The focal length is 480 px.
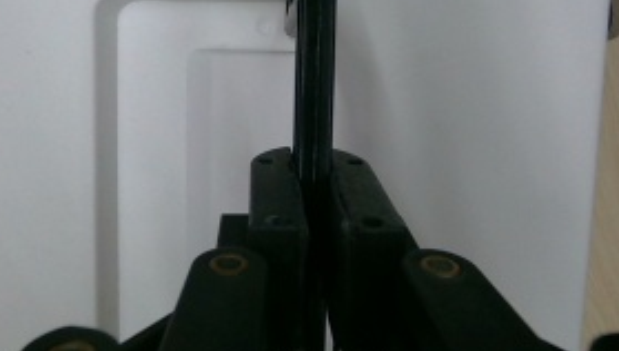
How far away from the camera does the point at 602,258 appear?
408 millimetres

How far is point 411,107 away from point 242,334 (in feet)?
0.37

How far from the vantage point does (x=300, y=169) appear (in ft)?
0.30

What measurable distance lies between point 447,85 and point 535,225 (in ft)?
0.19

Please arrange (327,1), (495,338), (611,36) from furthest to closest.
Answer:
(611,36) > (327,1) > (495,338)

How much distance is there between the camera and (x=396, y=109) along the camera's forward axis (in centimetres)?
15.5

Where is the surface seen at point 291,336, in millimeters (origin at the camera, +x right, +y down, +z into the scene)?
(-3, 25, 78)

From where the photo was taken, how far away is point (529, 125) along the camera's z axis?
0.16 metres

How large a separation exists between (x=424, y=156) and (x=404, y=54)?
33mm

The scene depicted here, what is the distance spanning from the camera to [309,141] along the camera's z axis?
9.1 cm

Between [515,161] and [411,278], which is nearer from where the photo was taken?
[411,278]

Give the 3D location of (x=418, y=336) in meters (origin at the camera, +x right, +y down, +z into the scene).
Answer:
(0.014, 0.021, 0.066)

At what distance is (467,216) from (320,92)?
0.314ft

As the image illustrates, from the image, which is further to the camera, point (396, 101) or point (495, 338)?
point (396, 101)

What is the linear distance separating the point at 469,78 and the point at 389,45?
27 millimetres

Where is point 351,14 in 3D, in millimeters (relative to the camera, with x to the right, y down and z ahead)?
(13, -49, 148)

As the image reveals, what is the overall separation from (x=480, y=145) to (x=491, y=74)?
2.3 cm

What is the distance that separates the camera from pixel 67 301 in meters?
0.16

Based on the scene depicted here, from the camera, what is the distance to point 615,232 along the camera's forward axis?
40.9 centimetres

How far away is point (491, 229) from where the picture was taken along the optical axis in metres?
0.17

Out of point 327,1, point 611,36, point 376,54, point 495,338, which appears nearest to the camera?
point 495,338

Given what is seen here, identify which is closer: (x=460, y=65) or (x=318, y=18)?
(x=318, y=18)

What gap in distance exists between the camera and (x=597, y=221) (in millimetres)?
405
